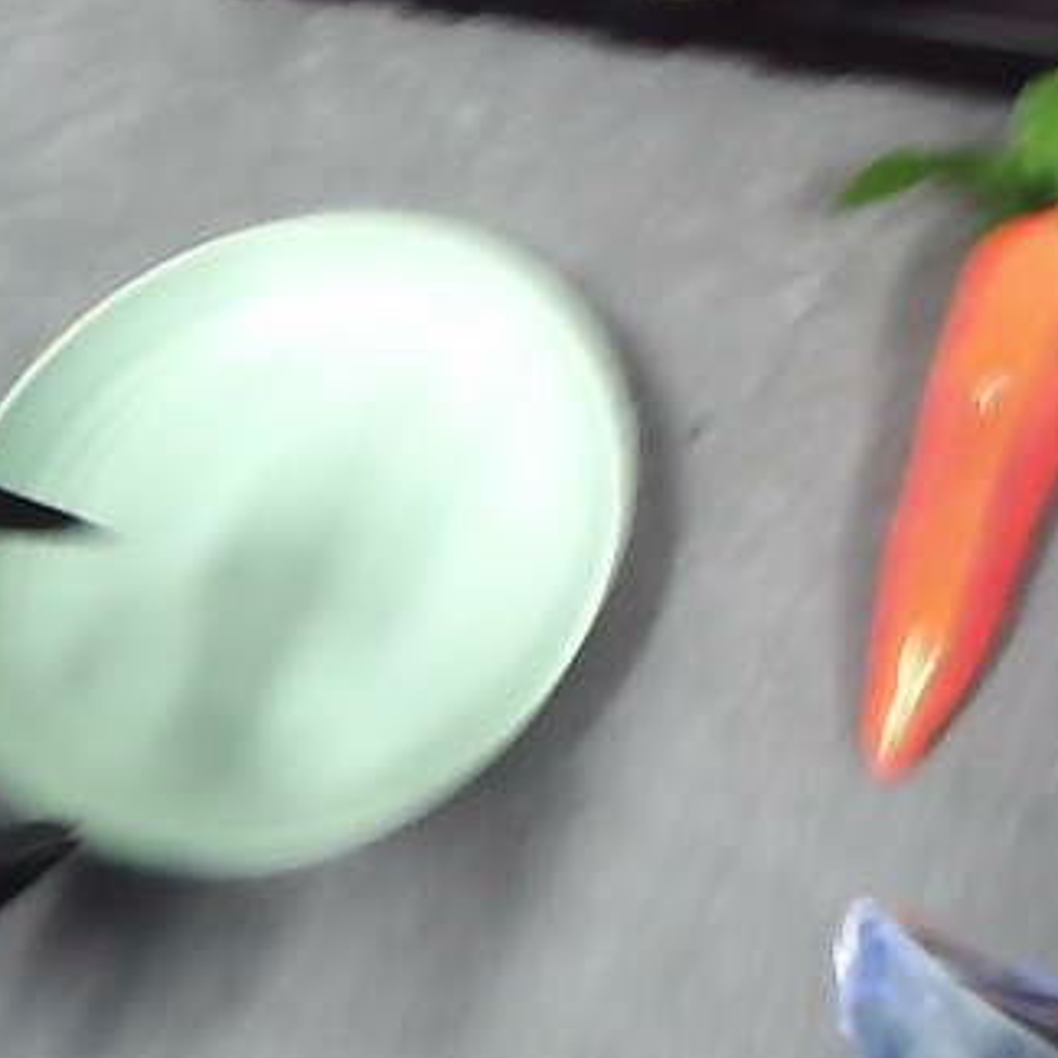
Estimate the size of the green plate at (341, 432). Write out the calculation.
True size ≈ 20.1 cm
Opposite edges: (117, 852), (444, 224)
Size in pixels = sqrt((444 - 117)^2 + (852 - 224)^2) = 708 px
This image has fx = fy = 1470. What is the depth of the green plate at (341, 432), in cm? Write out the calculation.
Distance from the camera = focal length * true size / size in pixels = 1470 * 20.1 / 708 = 41.7 cm
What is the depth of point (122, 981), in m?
0.38
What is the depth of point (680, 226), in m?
0.43
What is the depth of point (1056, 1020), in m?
0.11
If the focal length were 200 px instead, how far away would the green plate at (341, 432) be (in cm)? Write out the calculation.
Distance from the camera = focal length * true size / size in pixels = 200 * 20.1 / 708 = 5.7 cm
